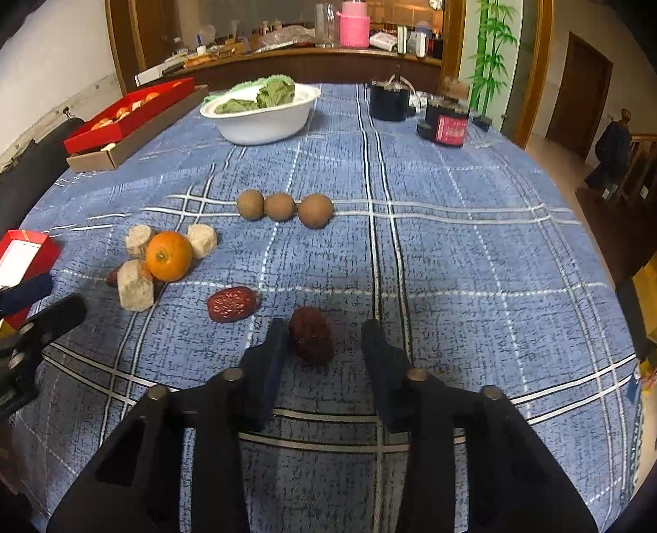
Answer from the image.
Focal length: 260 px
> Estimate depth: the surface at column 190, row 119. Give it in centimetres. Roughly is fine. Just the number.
38
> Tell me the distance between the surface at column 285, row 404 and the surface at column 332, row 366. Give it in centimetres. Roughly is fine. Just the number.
3
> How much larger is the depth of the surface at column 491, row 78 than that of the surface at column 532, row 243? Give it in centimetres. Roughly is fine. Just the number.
35
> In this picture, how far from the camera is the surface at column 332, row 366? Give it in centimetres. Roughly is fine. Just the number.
12
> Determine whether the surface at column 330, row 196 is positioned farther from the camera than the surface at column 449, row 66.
no
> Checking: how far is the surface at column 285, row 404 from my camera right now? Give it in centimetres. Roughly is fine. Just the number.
11
